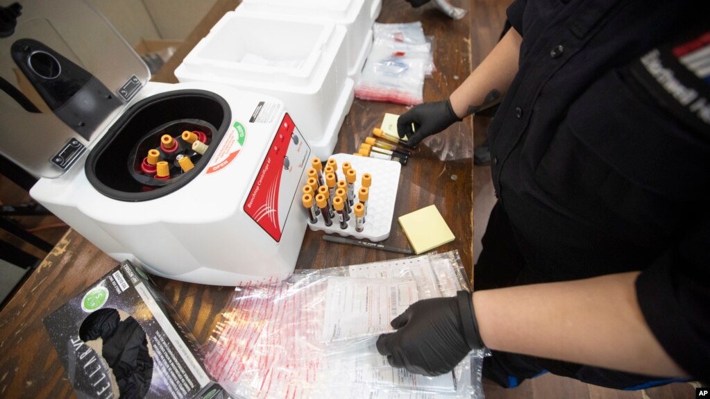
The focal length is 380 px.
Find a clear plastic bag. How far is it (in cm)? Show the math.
Pixel: (395, 72)
Edges: (355, 94), (429, 53)
Apparent size = √((429 − 355)² + (94 − 53)²) = 85 px
Physical size ≈ 17.7 cm
Distance = focal length × physical size / apparent size = 380 × 17.7 / 85 = 79.1 cm
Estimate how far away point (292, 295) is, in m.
0.536
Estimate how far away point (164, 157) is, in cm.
52.0
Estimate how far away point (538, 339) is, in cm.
37.7
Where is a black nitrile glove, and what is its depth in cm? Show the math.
Pixel: (432, 335)
Edges: (384, 355), (475, 315)
Apparent size = √((475 − 384)² + (355 − 315)²) = 99 px
Physical size ≈ 11.6 cm
Distance = focal length × physical size / apparent size = 380 × 11.6 / 99 = 44.5 cm
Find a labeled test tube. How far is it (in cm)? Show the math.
Pixel: (378, 155)
Edges: (359, 150), (406, 162)
Apparent size = √((406 − 359)² + (162 − 150)²) = 49 px
Physical size ≈ 8.6 cm
Distance = focal length × physical size / apparent size = 380 × 8.6 / 49 = 66.7 cm
